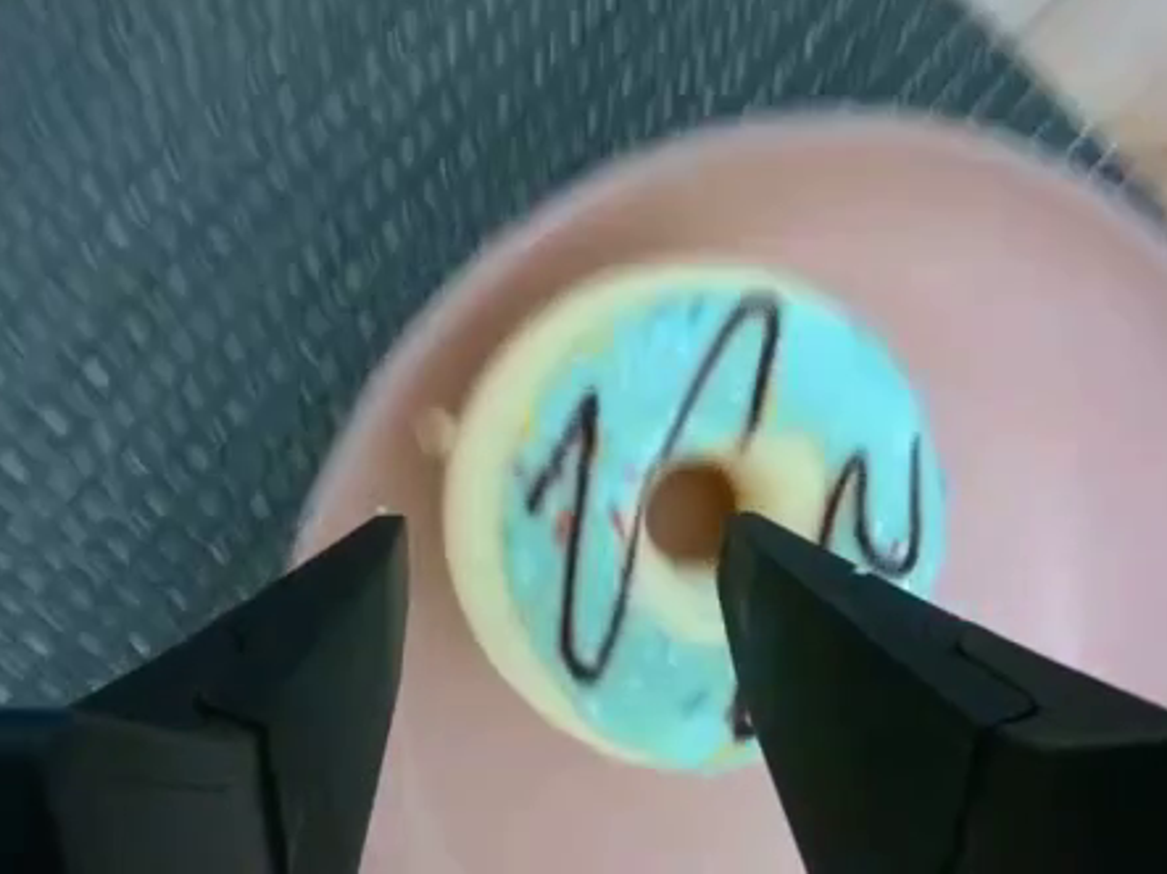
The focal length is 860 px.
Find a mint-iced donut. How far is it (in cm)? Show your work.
Position in the image: (688, 398)
Endpoints: (498, 669), (865, 329)
Size in the image = sqrt((865 - 498)^2 + (669 - 329)^2) = 500 px
Real size ≈ 7.8 cm
Distance = focal length * real size / size in the image = 860 * 7.8 / 500 = 13.4 cm
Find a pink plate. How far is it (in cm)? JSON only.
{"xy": [1139, 535], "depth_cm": 16.9}
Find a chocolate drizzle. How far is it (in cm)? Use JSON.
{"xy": [759, 306], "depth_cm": 12.9}
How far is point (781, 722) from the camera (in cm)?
8.7
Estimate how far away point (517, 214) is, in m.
0.157
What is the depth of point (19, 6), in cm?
14.4
